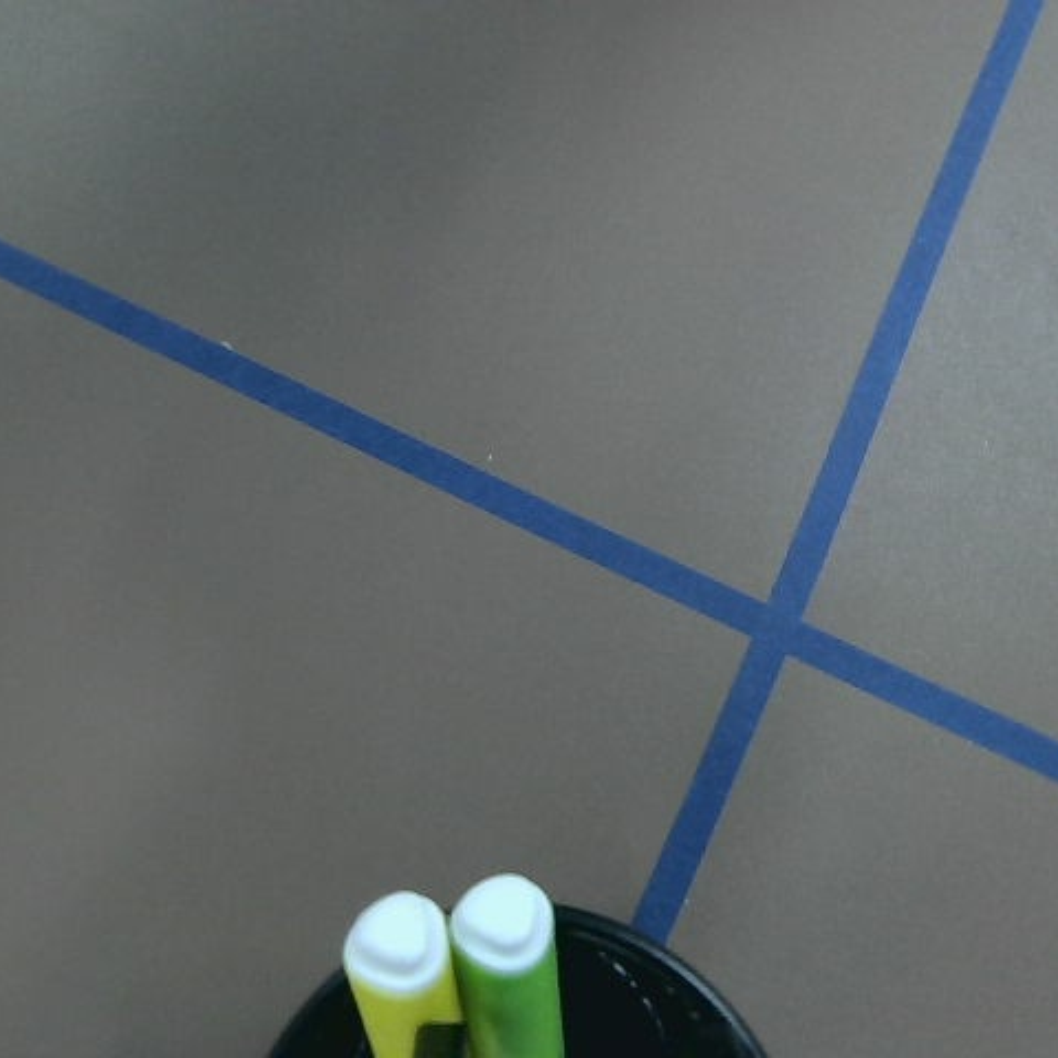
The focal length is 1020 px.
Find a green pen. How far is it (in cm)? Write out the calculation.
Location: (501, 920)
Endpoints: (458, 972), (557, 964)
Size in pixels = sqrt((557 - 458)^2 + (972 - 964)^2) = 99 px
Actual size: about 1.6 cm
Depth = focal length * actual size / size in pixels = 1020 * 1.6 / 99 = 16.5 cm
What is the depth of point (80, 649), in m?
0.269
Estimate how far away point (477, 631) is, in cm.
27.1
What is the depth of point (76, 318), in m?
0.291
